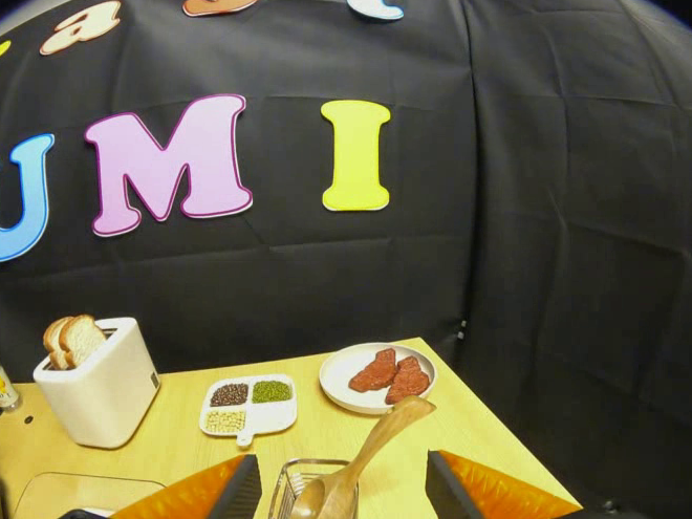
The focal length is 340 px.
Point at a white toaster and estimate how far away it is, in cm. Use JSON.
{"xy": [101, 387], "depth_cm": 37.8}
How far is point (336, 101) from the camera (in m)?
0.65
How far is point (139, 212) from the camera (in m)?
0.58
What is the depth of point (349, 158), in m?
0.71
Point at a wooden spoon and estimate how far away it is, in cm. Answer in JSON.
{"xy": [379, 439], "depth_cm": 25.8}
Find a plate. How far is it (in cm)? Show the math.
Position in the image: (342, 387)
Endpoints: (320, 379), (434, 379)
Apparent span = 434 - 320 = 114 px
True span ≈ 19.4 cm
Depth = focal length × true span / apparent span = 340 × 19.4 / 114 = 57.9 cm
